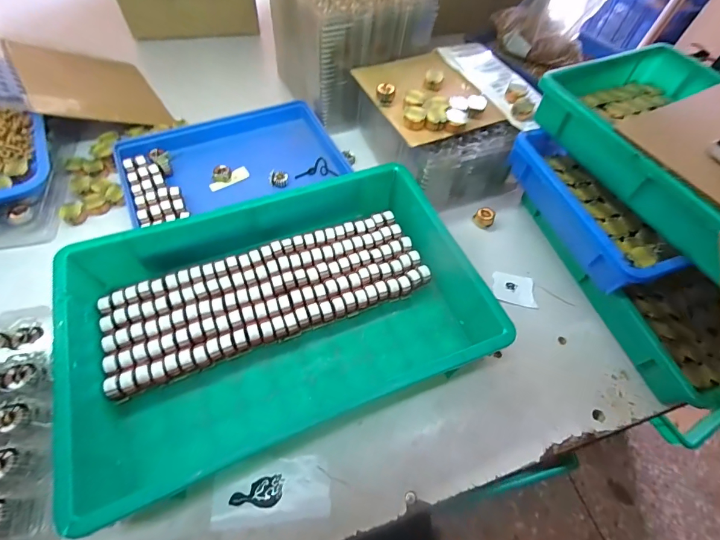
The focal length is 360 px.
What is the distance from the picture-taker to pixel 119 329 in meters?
0.41

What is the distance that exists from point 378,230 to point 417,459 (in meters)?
0.29

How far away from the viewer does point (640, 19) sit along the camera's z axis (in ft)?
5.78

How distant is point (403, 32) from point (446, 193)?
0.28 meters

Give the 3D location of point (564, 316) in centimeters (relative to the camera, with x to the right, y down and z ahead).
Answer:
(28.0, 6.3, 49.0)

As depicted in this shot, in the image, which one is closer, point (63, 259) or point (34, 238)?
point (63, 259)

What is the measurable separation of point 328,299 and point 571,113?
0.38 metres

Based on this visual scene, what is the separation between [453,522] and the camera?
95.1cm

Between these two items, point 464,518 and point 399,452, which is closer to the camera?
point 399,452

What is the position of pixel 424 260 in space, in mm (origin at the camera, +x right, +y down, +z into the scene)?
(89, -13, 498)

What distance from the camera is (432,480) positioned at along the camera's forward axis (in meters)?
0.38

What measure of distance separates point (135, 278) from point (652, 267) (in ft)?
2.00

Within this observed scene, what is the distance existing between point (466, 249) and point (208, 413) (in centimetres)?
40.2

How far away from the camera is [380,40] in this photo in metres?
0.58

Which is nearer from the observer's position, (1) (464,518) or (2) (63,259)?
(2) (63,259)

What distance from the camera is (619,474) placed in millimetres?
1048

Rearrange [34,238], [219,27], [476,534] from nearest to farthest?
[34,238]
[219,27]
[476,534]

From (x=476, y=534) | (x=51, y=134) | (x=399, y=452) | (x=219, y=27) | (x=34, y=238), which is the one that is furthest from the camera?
(x=476, y=534)

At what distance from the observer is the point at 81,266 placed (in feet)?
1.33

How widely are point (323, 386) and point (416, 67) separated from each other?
1.736 ft

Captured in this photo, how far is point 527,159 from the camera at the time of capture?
1.586ft

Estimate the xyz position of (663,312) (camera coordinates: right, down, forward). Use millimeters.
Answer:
(401, 56, 474)

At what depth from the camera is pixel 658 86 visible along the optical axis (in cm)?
54.4
